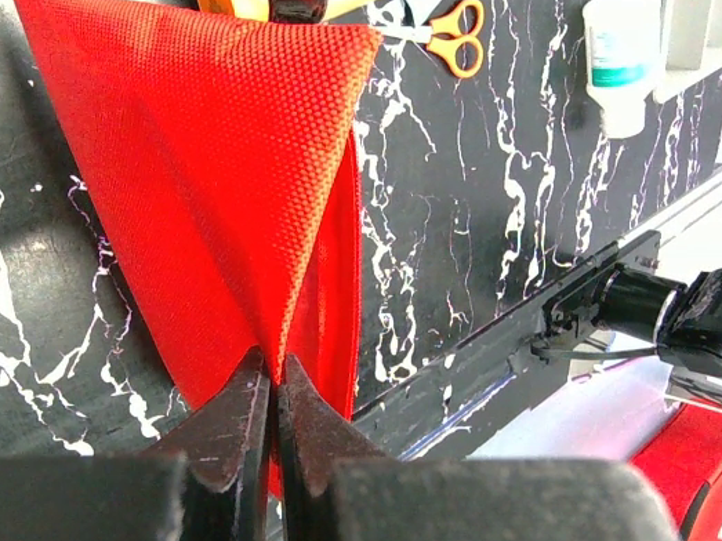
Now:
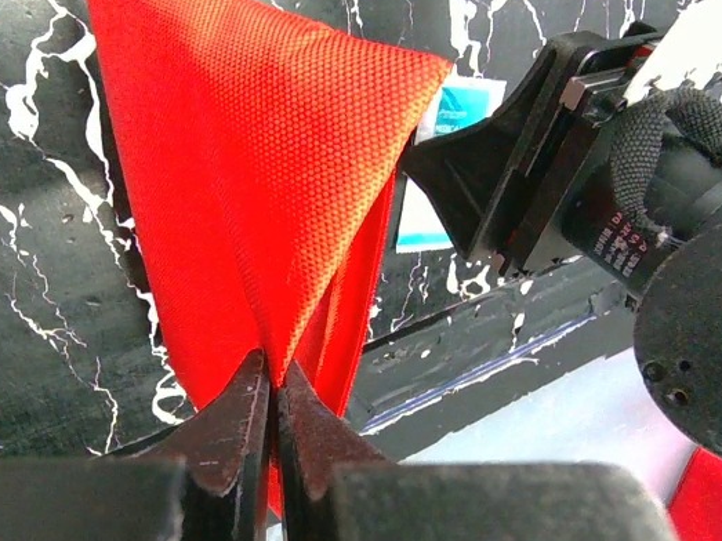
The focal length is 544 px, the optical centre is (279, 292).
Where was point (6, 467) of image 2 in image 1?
on the gripper
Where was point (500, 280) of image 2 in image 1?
[425, 361]
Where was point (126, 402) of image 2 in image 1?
out of view
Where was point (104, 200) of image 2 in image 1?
[20, 361]
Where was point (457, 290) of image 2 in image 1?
[386, 377]
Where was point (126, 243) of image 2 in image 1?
[48, 399]
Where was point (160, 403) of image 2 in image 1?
out of view
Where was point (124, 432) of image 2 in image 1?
out of view
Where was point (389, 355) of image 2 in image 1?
hidden
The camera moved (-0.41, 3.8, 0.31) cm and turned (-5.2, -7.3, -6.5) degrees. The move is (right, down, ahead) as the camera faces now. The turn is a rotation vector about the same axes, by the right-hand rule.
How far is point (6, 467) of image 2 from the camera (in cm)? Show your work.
Same point in image 1: it moves with the camera, so can't triangulate
Estimated depth ≈ 3.4 cm
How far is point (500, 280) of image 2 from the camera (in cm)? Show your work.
Same point in image 1: (425, 361)
Lens distortion: small
Without the rotation = (425, 361) rotated by (5.2, 7.3, 6.5) degrees = (494, 334)
Shift in y = 334 - 280 = 54 px
Pixels from centre = 334 - 292 = 42 px
Depth = (focal length × move down - pixels from centre × move ahead) / shift = (544 × 3.8 - 42 × 0.31) / 54 = (2067.2 - 13.02) / 54 = 2054.18 / 54 = 38.0 cm
